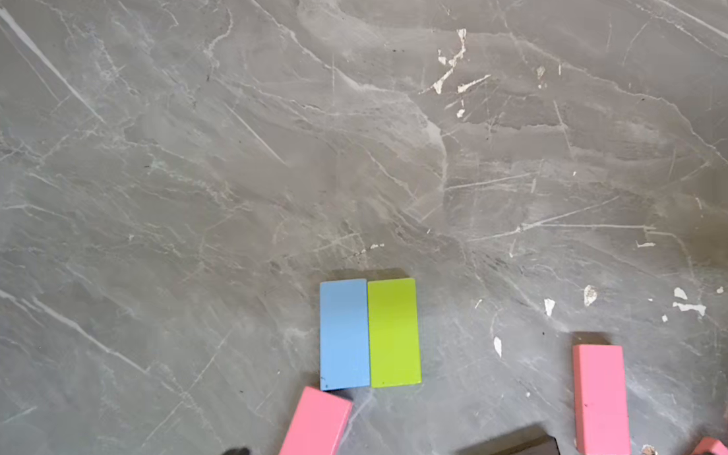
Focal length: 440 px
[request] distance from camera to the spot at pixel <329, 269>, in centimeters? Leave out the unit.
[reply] 30.6
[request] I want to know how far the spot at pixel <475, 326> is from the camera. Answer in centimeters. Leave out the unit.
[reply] 28.3
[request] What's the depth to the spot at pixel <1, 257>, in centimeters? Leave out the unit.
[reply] 33.1
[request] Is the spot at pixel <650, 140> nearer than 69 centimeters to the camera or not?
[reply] Yes.
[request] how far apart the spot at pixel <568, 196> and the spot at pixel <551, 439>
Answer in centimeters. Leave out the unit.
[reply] 15.5
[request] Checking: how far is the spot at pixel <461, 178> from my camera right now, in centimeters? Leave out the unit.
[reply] 31.4
